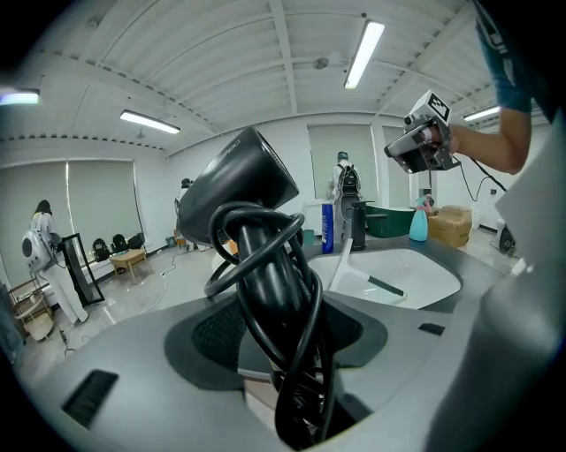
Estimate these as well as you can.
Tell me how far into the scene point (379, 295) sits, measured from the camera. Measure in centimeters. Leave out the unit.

38.2

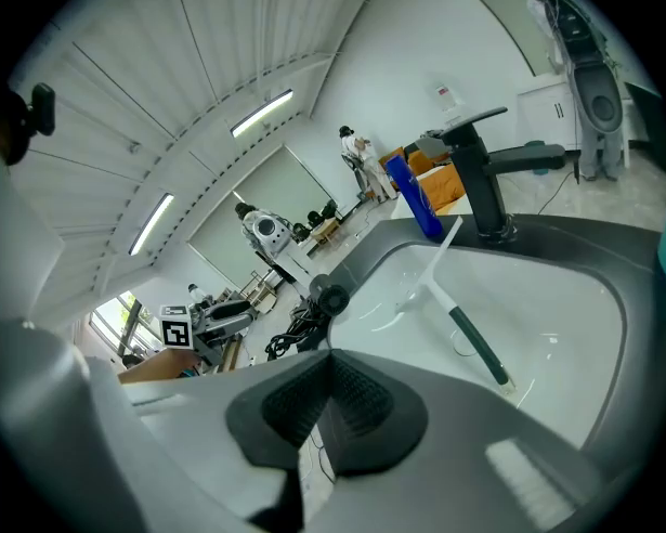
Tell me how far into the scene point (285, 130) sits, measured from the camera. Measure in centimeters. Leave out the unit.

345.6

